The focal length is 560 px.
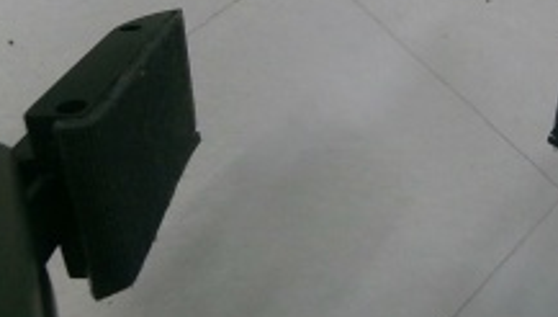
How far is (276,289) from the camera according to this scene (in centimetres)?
12.3

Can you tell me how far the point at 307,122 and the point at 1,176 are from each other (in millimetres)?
73

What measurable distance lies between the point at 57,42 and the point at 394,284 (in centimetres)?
10.1

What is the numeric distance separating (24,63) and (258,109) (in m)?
0.06

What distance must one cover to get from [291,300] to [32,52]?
0.09 meters

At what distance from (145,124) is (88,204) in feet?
0.05

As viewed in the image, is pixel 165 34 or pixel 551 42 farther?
pixel 551 42

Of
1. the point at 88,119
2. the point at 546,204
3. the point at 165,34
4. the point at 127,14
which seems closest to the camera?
the point at 88,119

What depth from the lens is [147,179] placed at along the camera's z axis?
9.4 cm

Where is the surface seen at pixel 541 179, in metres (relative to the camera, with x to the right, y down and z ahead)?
(0.062, 0.005, 0.126)

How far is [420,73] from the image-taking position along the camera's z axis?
0.14 m

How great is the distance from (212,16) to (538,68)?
0.09 metres

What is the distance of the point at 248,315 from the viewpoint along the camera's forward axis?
0.12 meters

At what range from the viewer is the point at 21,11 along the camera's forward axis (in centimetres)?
14.9

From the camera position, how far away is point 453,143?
130 mm

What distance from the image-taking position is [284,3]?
0.476ft

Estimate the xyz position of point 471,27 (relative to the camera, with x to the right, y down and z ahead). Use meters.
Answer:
(0.051, -0.034, 0.140)

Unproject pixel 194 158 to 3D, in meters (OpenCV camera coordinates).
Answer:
(-0.019, 0.000, 0.133)

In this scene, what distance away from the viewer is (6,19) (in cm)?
14.8

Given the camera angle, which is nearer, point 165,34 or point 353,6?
point 165,34

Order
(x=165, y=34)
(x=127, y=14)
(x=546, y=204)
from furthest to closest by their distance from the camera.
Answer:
(x=127, y=14), (x=546, y=204), (x=165, y=34)

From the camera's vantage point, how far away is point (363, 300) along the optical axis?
0.12 m

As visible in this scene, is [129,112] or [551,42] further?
[551,42]
